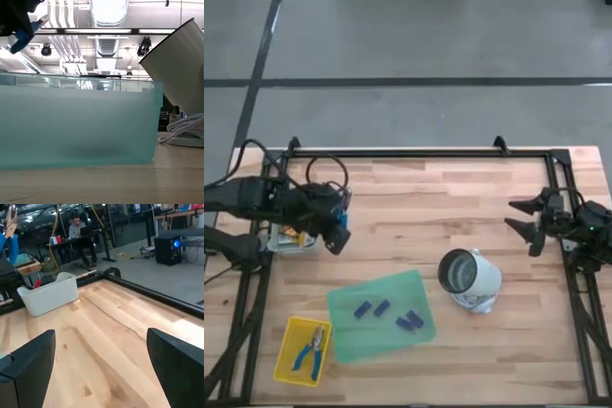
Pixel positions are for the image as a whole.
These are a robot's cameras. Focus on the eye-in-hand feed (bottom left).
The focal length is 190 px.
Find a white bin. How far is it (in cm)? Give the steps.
Location: (47, 293)
Endpoints: (24, 303), (76, 284)
Size in pixels = √((76 − 24)² + (303 − 284)²) = 55 px
Actual size ≈ 18.0 cm
Depth = focal length × actual size / size in pixels = 190 × 18.0 / 55 = 62.2 cm
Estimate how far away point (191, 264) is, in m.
3.154
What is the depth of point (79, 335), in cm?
45.8
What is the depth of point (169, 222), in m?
3.526
